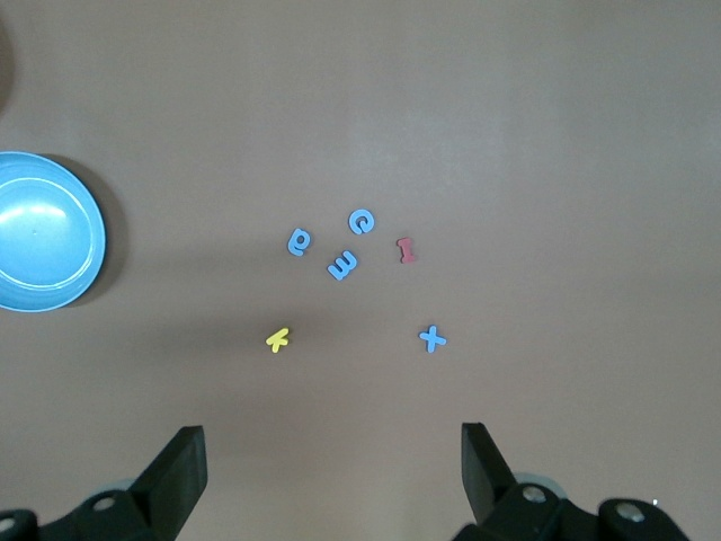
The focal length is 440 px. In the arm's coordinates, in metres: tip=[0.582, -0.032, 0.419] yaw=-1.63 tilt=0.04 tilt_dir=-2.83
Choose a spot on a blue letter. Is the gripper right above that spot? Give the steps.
Blue letter: at (346, 265)
Where the gripper would land: (347, 270)
Offset right in the image ≈ -0.001 m
Offset up in the image ≈ 0.007 m
Image right, in the arm's axes = (cos(yaw), sin(yaw)) = (cos(-1.63), sin(-1.63)) = (-0.059, -0.998)
Image up, in the arm's axes = (-sin(yaw), cos(yaw)) = (0.998, -0.059)
Move = offset right × image right + offset up × image up = -0.001 × (-0.059, -0.998) + 0.007 × (0.998, -0.059) = (0.007, 0.001) m
Target = tip + move = (0.582, -0.032) + (0.007, 0.001) = (0.589, -0.031) m
Length of the move = √(0.007² + 0.001²) = 0.007 m
Lined up (within 0.02 m)? 0.007 < 0.02, so yes
